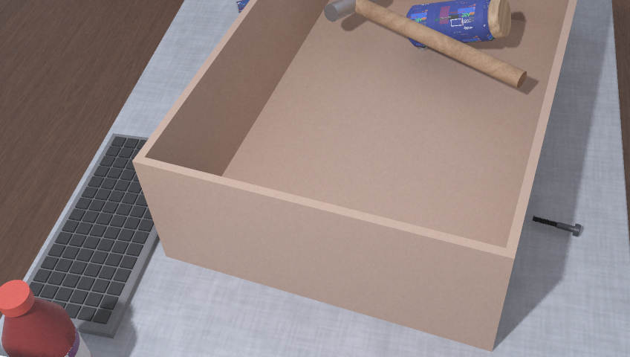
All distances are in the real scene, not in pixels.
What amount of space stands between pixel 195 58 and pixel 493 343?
650 millimetres

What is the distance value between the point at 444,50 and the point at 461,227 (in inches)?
10.94

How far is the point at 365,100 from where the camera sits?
1.062 meters

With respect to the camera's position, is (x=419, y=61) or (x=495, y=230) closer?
(x=495, y=230)

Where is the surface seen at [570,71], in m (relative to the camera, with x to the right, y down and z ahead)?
(0.379, -0.159, 1.083)

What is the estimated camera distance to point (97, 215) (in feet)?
3.047

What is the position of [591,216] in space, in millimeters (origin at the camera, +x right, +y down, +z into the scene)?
(340, 47, 900)

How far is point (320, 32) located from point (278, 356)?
1.885ft

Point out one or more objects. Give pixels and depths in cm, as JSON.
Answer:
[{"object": "jar", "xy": [464, 19], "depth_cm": 103.7}, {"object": "bolt", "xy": [559, 225], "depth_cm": 88.1}, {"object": "keyboard", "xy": [100, 244], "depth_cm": 89.6}]

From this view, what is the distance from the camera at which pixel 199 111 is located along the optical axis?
2.866 feet

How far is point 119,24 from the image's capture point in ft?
7.924

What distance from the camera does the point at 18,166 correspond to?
2.002 m

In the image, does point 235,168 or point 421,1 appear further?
point 421,1

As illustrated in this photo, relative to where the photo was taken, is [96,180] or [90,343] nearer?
[90,343]

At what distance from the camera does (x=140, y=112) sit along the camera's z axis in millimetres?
1078

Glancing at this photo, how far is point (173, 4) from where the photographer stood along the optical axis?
2477mm

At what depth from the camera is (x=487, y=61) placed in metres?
1.001

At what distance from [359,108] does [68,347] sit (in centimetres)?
53.7
